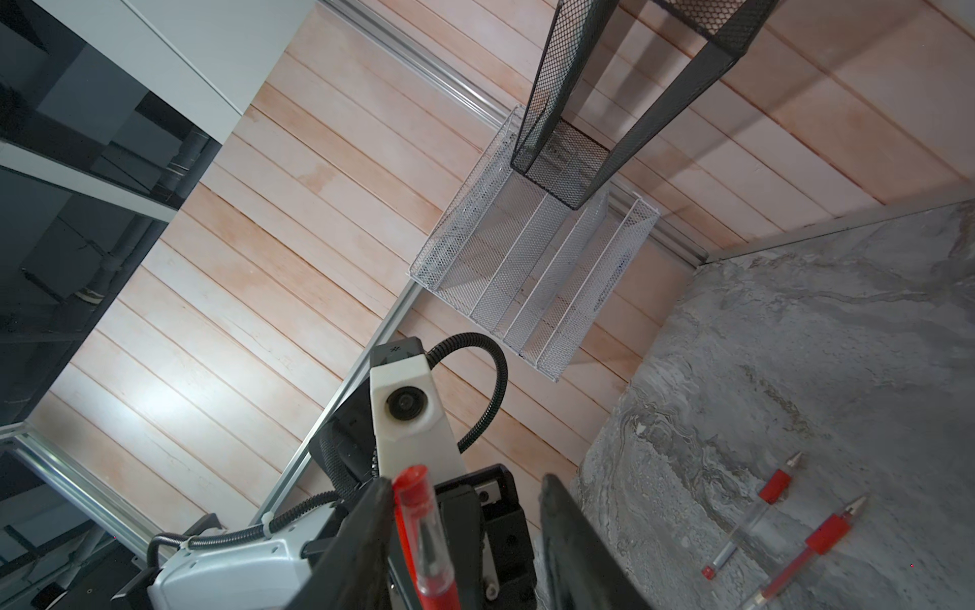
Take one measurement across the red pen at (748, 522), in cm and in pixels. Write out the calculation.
True size ~ 13.7 cm
Endpoints: (706, 578), (801, 452)
Size in the image = sqrt((801 - 706)**2 + (578 - 452)**2) = 158 px
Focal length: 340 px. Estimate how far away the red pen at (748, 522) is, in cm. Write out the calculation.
Distance = focal length * true size / size in the image = 340 * 13.7 / 158 = 29.5 cm
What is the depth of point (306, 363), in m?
0.692
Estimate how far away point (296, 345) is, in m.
0.694
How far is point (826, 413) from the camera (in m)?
0.304
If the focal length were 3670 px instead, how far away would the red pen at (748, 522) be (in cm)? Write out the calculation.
Distance = focal length * true size / size in the image = 3670 * 13.7 / 158 = 318.2 cm
